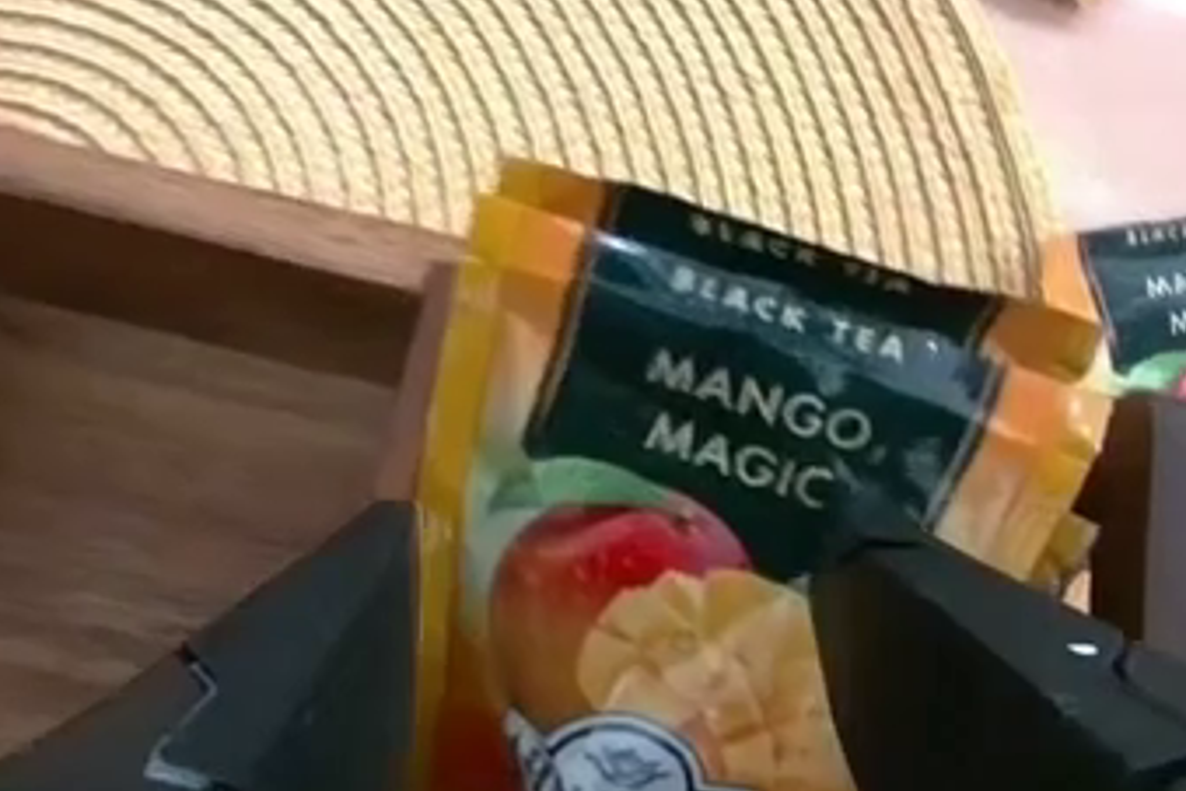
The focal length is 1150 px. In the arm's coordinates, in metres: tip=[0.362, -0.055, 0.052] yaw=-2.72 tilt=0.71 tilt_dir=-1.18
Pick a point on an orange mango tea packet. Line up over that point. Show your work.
Orange mango tea packet: at (729, 568)
Going straight down, the gripper lands at: (631, 584)
Gap right in the picture: about 0.010 m
Gap up in the picture: about 0.002 m
Picture right, in the arm's axes = (cos(yaw), sin(yaw)) = (cos(-2.72), sin(-2.72)) = (-0.912, -0.409)
Picture up, in the arm's axes = (-sin(yaw), cos(yaw)) = (0.409, -0.912)
Move = gap right * picture right + gap up * picture up = 0.010 * (-0.912, -0.409) + 0.002 * (0.409, -0.912) = (-0.008, -0.006) m
New position = tip + move = (0.362, -0.055) + (-0.008, -0.006) = (0.354, -0.061) m
Distance to move = sqrt((-0.008)^2 + (-0.006)^2) = 0.010 m
Lined up before the move (within 0.02 m)? 0.010 < 0.02, so yes
